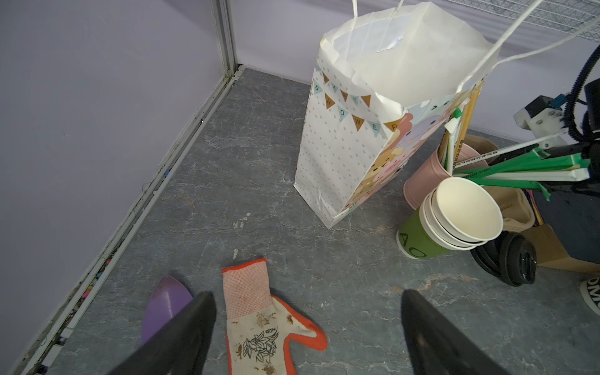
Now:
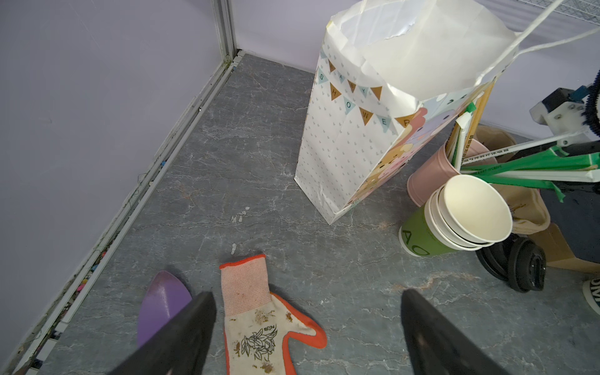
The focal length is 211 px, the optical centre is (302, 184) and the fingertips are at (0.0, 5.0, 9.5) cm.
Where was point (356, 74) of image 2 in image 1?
[347, 85]
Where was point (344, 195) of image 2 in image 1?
[341, 199]
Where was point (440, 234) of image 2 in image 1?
[435, 235]
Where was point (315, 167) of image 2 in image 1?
[313, 173]
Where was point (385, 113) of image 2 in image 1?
[375, 119]
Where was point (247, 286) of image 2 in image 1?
[248, 289]
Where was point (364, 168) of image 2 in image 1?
[358, 172]
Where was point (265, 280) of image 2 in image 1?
[266, 283]
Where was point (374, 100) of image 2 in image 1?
[364, 108]
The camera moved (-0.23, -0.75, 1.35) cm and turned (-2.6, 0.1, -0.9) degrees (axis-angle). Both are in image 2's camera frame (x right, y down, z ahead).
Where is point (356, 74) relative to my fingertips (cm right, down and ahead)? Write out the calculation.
In image 1: (347, 85)
Lens distortion: small
Without the rotation = (347, 85) rotated by (2.6, -0.1, 0.9) degrees = (349, 74)
Parallax in x = 349 − 356 = -7 px, too small to triangulate
Estimated depth ≈ 17.9 cm
Right of the camera ≈ 4.6 cm
Down from the camera ≈ -8.7 cm
Offset = (right, down, depth) − fingertips = (4.6, -8.7, 17.9) − (0.0, 5.0, 9.5) = (4.6, -13.7, 8.4) cm
Between the fingers? no
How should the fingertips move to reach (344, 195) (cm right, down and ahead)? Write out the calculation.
In image 1: (341, 199)
Lens distortion: small
Without the rotation = (341, 199) rotated by (2.6, -0.1, 0.9) degrees = (340, 190)
Parallax in y = 190 − 195 = -5 px, too small to triangulate
Estimated depth ≈ 29.4 cm
Right of the camera = (x − centre x) × depth ÷ focal length = (344 − 302) × 29.4 ÷ 211 = 5.9 cm
Down from the camera = (y − centre y) × depth ÷ focal length = (195 − 184) × 29.4 ÷ 211 = 1.5 cm
Offset = (right, down, depth) − fingertips = (5.9, 1.5, 29.4) − (0.0, 5.0, 9.5) = (5.9, -3.5, 19.9) cm
Between the fingers? no
